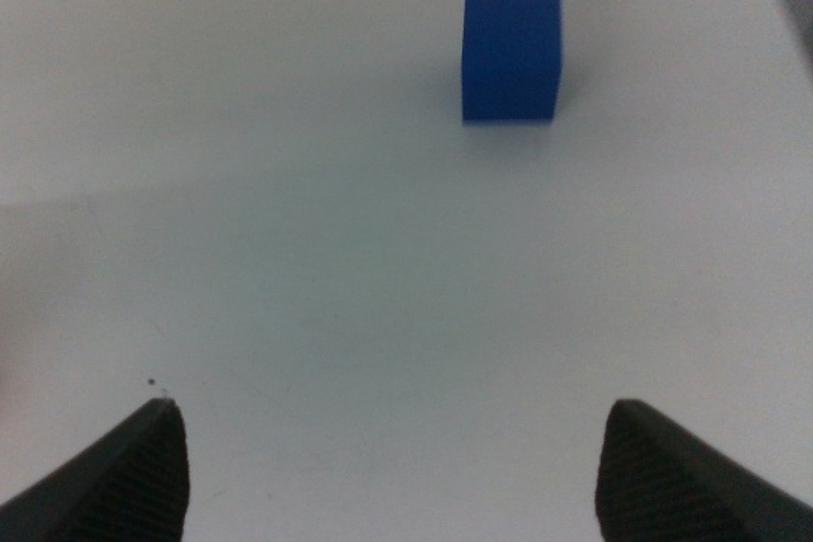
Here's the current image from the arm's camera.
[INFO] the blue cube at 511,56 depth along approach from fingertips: 26.0 centimetres
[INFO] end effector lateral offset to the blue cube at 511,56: Right 7.1 centimetres
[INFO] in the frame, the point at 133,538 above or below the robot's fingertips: Below
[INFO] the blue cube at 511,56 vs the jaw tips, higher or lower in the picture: Higher
